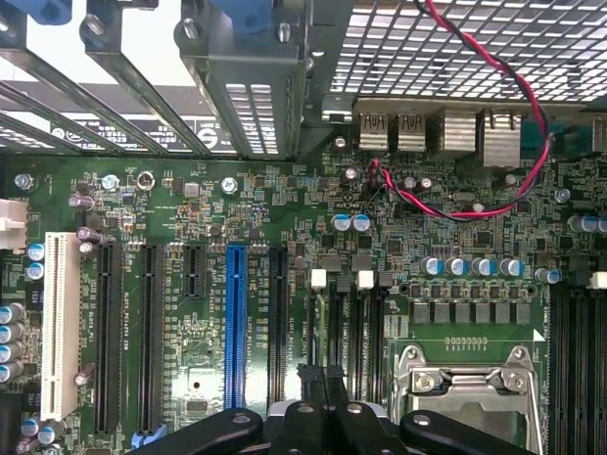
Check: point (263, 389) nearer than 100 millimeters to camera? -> no
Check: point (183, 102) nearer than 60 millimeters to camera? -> no
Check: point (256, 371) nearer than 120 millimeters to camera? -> no
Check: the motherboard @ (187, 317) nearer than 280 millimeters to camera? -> yes
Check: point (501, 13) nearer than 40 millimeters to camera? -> no
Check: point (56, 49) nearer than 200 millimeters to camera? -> yes
